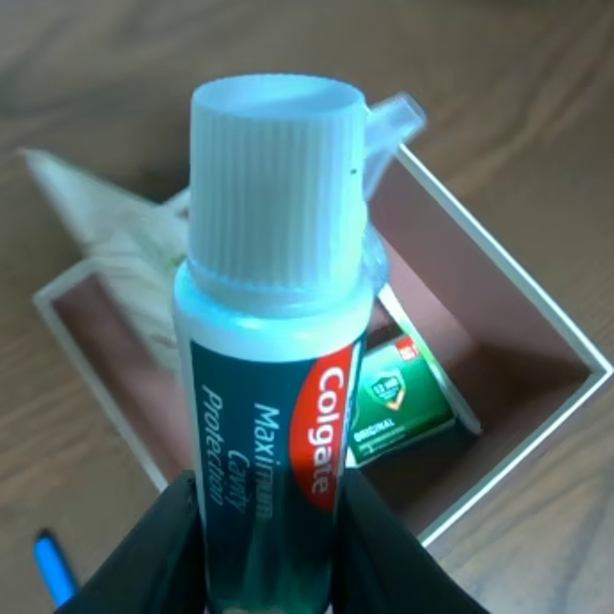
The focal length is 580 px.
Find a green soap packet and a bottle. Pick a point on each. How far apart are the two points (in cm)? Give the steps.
Green soap packet: at (404, 412), depth ~ 31.3 cm
Bottle: at (274, 287), depth ~ 5.7 cm
Gap across the image ~ 10.1 cm
Depth gap = 31.3 - 5.7 = 25.6 cm
Distance = sqrt(gap across the image**2 + depth gap**2) = sqrt(10.1**2 + 25.6**2) = 27.5 cm
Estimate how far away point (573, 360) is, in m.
0.27
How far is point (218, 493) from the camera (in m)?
0.07
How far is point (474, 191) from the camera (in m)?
0.39
